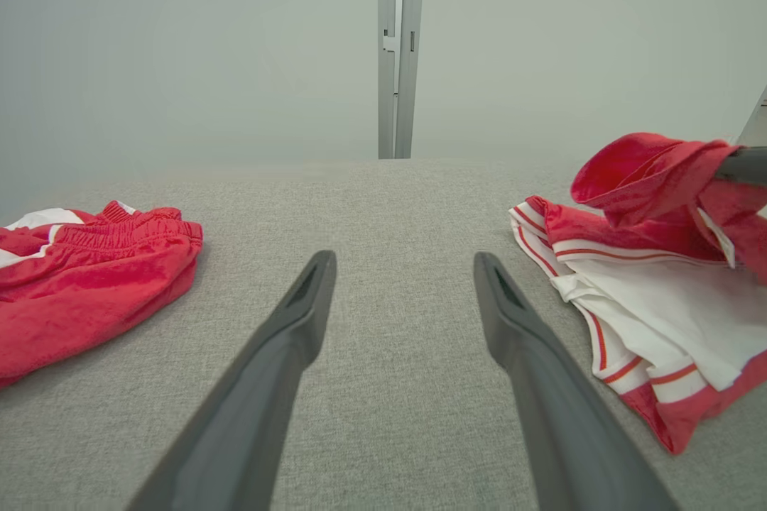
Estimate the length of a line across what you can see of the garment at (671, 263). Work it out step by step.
Real size ≈ 17.7 cm
Edges: (598, 152), (753, 387)
Size in the image = √((753 − 598)² + (387 − 152)²) = 282 px
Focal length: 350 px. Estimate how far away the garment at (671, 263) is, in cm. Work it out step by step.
Depth = focal length × real size ÷ size in the image = 350 × 17.7 ÷ 282 = 22.0 cm
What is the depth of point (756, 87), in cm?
85.9
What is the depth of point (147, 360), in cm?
20.6
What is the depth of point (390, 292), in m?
0.254
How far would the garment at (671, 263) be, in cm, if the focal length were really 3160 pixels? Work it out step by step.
Depth = focal length × real size ÷ size in the image = 3160 × 17.7 ÷ 282 = 198.3 cm
